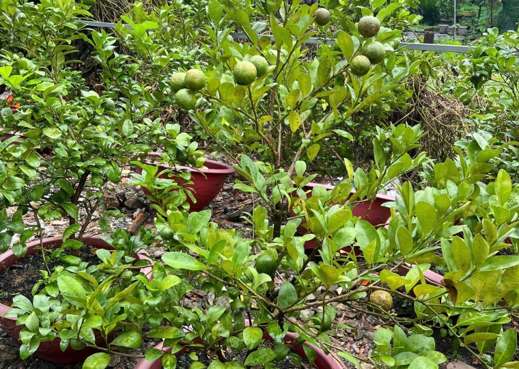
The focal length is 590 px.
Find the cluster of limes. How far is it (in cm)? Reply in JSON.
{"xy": [369, 49], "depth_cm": 127.6}
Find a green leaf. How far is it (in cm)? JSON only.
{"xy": [182, 261], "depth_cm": 101.7}
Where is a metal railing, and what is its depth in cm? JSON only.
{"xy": [327, 39], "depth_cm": 259.9}
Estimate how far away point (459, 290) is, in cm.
102.1
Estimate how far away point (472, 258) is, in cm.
103.6
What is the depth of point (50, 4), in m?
1.864
